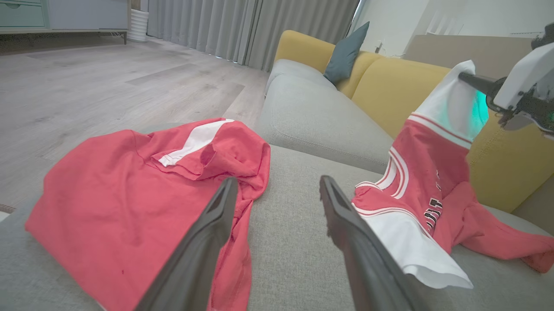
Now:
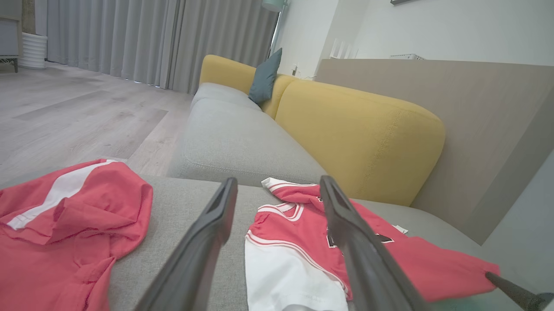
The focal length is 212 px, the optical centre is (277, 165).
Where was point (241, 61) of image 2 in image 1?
[318, 37]
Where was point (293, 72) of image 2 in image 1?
[377, 50]
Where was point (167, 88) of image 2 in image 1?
[243, 64]
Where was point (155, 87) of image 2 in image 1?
[233, 62]
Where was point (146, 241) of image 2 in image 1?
[265, 193]
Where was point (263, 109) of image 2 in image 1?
[339, 88]
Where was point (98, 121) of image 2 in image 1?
[189, 90]
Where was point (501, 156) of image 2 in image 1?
out of view
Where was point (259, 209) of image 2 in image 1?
[357, 185]
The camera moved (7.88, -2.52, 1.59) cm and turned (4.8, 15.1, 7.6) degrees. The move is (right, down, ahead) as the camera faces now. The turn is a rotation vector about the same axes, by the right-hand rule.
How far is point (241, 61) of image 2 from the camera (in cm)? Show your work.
In image 1: (318, 37)
Lens distortion: small
Without the rotation = (318, 37) rotated by (-4.8, -15.1, -7.6) degrees = (246, 60)
Disparity in x = 246 - 241 = 5 px, too small to triangulate
Depth by eye ≈ 341.1 cm
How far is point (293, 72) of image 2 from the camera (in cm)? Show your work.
In image 1: (377, 50)
Lens distortion: small
Without the rotation = (377, 50) rotated by (-4.8, -15.1, -7.6) degrees = (300, 72)
Disparity in x = 300 - 293 = 7 px, too small to triangulate
Depth by eye ≈ 233.6 cm
